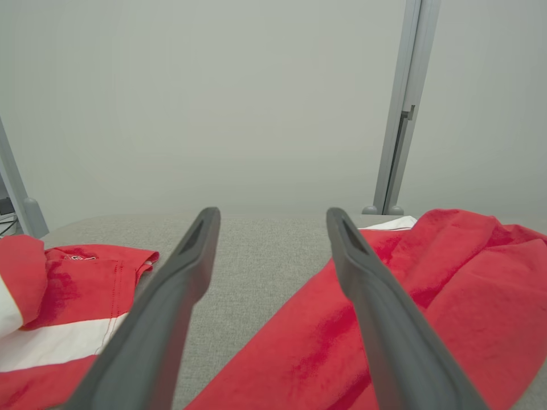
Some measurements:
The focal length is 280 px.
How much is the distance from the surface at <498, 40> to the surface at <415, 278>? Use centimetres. 63.2 cm
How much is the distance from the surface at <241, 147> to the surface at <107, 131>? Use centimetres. 33.7 cm
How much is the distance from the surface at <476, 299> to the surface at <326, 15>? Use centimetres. 58.6 cm
